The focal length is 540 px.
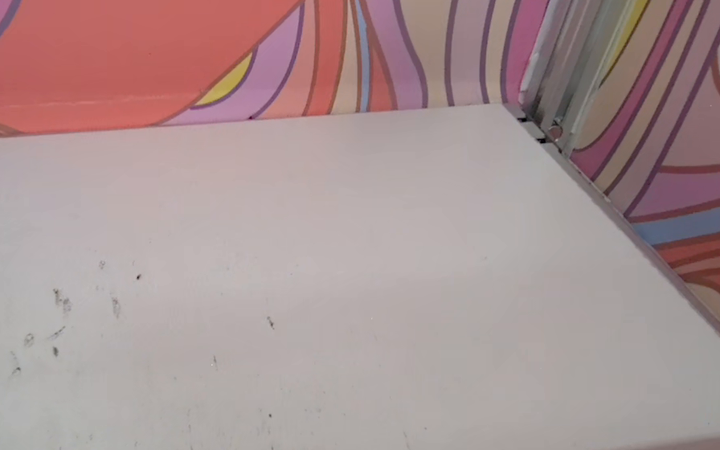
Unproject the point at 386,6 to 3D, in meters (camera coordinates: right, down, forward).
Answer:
(0.013, -0.140, 0.419)

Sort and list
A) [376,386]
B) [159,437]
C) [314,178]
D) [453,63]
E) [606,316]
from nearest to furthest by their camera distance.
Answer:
[159,437], [376,386], [606,316], [314,178], [453,63]

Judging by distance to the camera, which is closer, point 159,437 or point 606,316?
point 159,437

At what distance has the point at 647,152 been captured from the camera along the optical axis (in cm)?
42.1

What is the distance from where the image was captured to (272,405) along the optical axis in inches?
8.29

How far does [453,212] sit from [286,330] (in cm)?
13.2

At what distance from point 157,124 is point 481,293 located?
0.874 ft

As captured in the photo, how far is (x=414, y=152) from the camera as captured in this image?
0.379 meters

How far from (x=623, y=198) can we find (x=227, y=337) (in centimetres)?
32.5

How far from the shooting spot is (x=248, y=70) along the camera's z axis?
409mm

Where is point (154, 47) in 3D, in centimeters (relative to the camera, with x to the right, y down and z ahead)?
(-14.6, -11.5, 38.0)

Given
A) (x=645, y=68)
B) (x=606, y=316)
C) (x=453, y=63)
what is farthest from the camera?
(x=453, y=63)

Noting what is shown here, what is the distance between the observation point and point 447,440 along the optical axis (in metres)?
0.211

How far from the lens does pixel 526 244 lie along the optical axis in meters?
0.316

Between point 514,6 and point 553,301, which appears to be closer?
point 553,301

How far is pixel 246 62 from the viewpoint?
0.406 metres

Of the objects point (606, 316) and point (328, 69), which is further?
point (328, 69)

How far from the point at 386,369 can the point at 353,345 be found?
1.8 centimetres

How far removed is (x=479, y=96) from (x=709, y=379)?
28.0 centimetres

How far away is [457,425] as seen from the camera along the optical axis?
21.7 cm

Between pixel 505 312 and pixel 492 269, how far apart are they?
2.9 cm

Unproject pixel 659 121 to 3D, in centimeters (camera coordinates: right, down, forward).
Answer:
(18.9, -5.8, 41.2)

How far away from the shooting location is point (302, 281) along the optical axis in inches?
10.62
